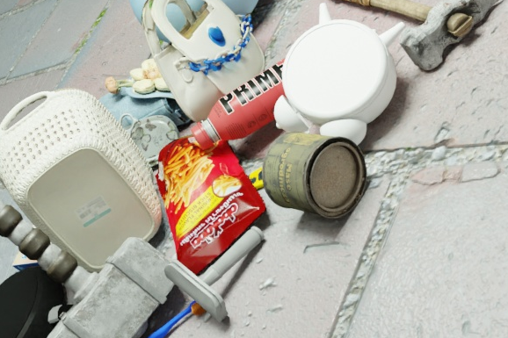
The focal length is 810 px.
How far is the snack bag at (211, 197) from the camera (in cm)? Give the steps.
Edges: (168, 143), (230, 246)
Physical size across the view: about 15.9 cm
Size in pixels = sqrt((230 - 168)^2 + (246 - 143)^2) = 120 px
Depth = focal length * physical size / size in pixels = 810 * 15.9 / 120 = 107.3 cm
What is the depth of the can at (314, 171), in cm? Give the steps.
Edges: (262, 175), (367, 175)
Physical size across the view: about 11.7 cm
Size in pixels = 367 - 262 = 105 px
Depth = focal length * physical size / size in pixels = 810 * 11.7 / 105 = 90.3 cm
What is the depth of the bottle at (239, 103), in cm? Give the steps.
Edges: (195, 140), (282, 85)
Physical size across the view: about 13.7 cm
Size in pixels = sqrt((282 - 195)^2 + (140 - 85)^2) = 103 px
Depth = focal length * physical size / size in pixels = 810 * 13.7 / 103 = 107.7 cm
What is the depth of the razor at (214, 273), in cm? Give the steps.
Edges: (257, 227), (214, 319)
Physical size across the view: about 11.9 cm
Size in pixels = sqrt((257 - 214)^2 + (319 - 227)^2) = 102 px
Depth = focal length * physical size / size in pixels = 810 * 11.9 / 102 = 94.5 cm
